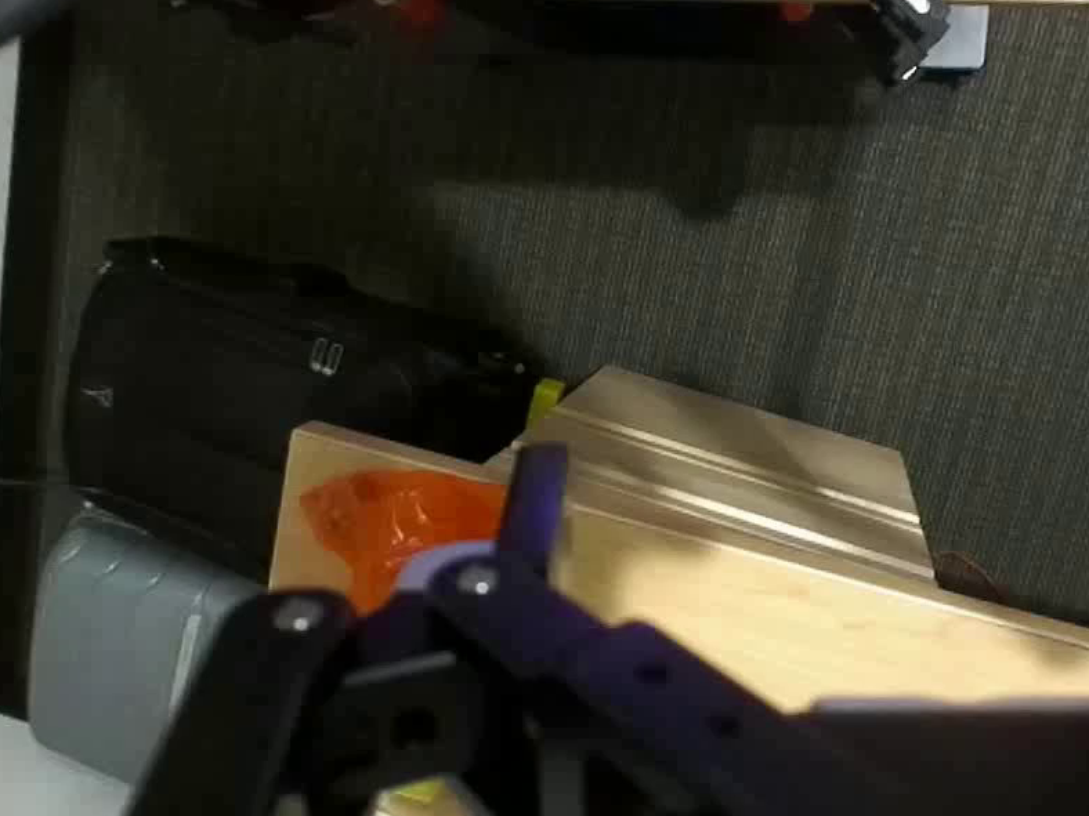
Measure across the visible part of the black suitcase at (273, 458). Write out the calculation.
Actual span ≈ 41.6 cm
Opposite edges: (236, 571), (335, 272)
Span in the image = √((335 − 236)² + (571 − 272)²) = 315 px
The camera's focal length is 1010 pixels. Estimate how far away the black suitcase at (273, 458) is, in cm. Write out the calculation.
Distance from the camera = focal length × actual span ÷ span in the image = 1010 × 41.6 ÷ 315 = 133.4 cm
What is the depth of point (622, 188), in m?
1.364
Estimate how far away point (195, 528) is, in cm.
128.0
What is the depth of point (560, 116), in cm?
135.8
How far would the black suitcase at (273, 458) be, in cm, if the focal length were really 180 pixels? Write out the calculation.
Distance from the camera = focal length × actual span ÷ span in the image = 180 × 41.6 ÷ 315 = 23.8 cm
